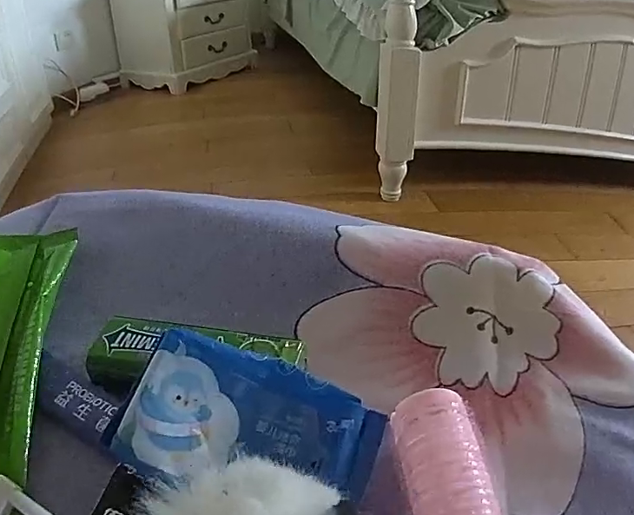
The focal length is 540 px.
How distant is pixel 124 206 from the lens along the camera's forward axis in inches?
10.81

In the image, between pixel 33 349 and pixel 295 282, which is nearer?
pixel 33 349

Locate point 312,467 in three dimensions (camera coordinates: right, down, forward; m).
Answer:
(-0.001, 0.062, 0.150)

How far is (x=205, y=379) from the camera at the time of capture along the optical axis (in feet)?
0.521

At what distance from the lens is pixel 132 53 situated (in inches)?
93.76

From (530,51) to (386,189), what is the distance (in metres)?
0.584

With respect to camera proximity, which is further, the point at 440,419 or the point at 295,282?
the point at 295,282

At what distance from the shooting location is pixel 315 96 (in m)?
2.224

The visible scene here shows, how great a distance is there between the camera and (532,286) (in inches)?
8.61

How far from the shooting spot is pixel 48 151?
6.192ft

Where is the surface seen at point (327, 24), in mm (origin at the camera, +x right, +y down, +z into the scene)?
(63, -863, 1838)

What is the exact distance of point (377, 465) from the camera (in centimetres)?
16.9

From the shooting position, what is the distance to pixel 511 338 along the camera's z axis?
8.07 inches

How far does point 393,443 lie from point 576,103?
1.571 m

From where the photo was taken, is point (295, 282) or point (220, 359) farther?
point (295, 282)

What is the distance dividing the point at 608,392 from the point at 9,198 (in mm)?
1808

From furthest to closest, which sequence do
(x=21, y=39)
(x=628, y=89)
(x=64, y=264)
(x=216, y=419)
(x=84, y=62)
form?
(x=84, y=62)
(x=21, y=39)
(x=628, y=89)
(x=64, y=264)
(x=216, y=419)

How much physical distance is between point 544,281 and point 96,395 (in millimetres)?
192

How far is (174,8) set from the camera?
2.171m

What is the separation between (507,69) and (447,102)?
0.205 meters

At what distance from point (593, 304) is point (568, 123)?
2.040 feet

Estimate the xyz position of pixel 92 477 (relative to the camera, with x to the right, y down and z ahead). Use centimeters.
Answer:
(-7.7, 7.3, 16.0)

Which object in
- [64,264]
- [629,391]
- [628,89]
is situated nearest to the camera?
[629,391]
